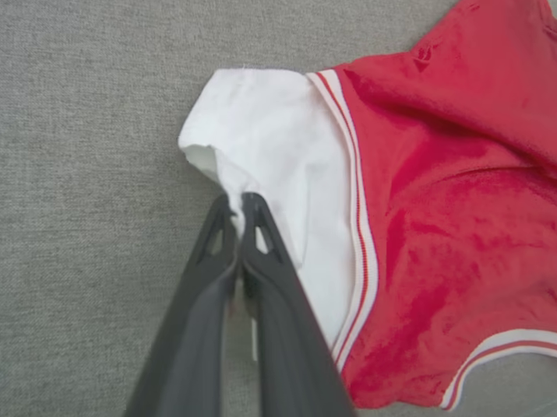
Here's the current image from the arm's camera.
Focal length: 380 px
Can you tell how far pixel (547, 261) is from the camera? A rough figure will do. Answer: Estimated at 26 centimeters.
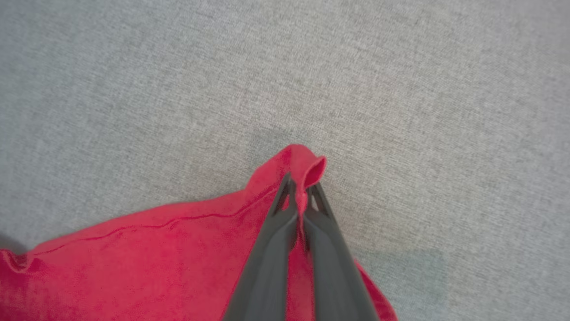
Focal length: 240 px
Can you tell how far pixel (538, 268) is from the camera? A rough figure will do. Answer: Estimated at 13 centimeters.
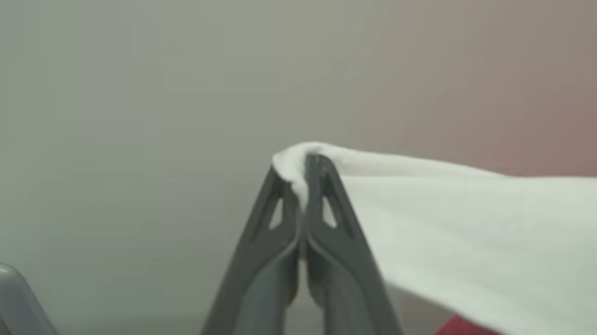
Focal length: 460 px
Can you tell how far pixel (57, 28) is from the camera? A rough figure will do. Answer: Estimated at 30 centimeters.
